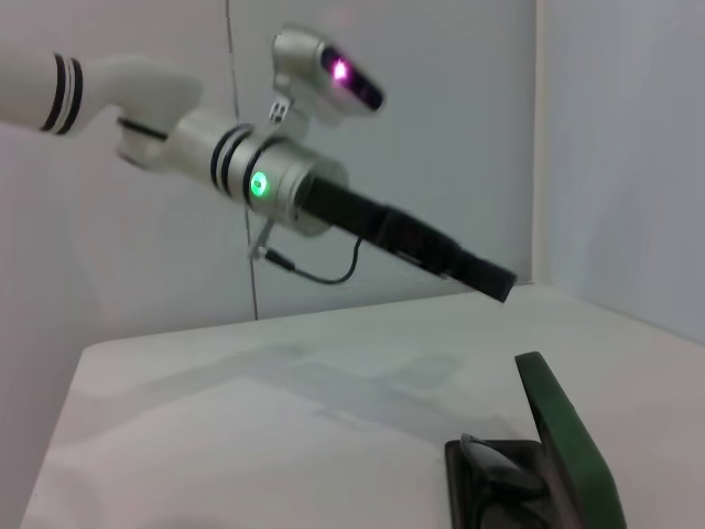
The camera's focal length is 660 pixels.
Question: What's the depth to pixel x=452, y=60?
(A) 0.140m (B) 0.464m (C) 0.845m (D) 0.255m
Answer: (C) 0.845m

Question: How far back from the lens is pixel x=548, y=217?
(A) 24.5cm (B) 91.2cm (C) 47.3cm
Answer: (B) 91.2cm

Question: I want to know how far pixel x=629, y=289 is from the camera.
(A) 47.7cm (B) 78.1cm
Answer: (B) 78.1cm

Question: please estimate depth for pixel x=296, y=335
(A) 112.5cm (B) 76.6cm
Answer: (B) 76.6cm

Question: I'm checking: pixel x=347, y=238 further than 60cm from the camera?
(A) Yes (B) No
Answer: (A) Yes

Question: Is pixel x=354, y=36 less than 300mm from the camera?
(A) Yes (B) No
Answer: (B) No

